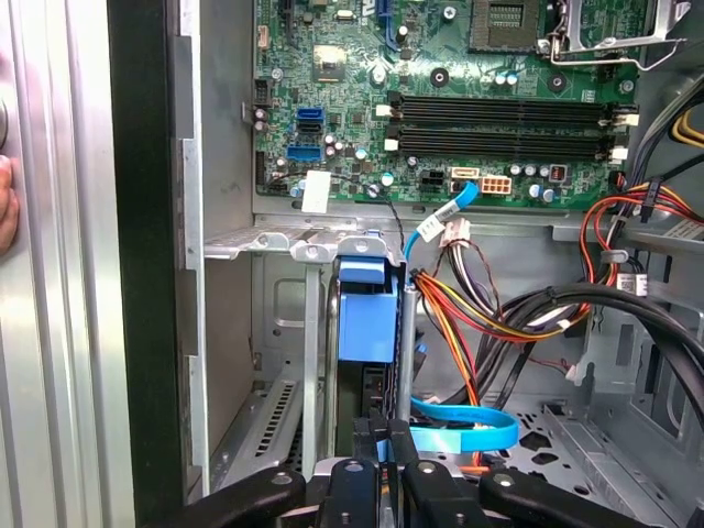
Prompt: depth of pixel (20,235)
Response: Pixel (20,235) sits about 0.327 m away.

Prompt: What's the depth to the disk @ (365,322)?
Response: About 0.163 m from the camera.

Prompt: I need the actual distance from the disk @ (365,322) to pixel (303,509), not the on-screen one.
Response: Estimated: 0.074 m.

Prompt: Which is nearer to us in this shot, pixel (0,342) or pixel (303,509)?
Response: Pixel (303,509) is closest.

Prompt: camera distance: pixel (196,154) less than pixel (85,26)? Write 1 for yes and 0 for no.
Response: 1

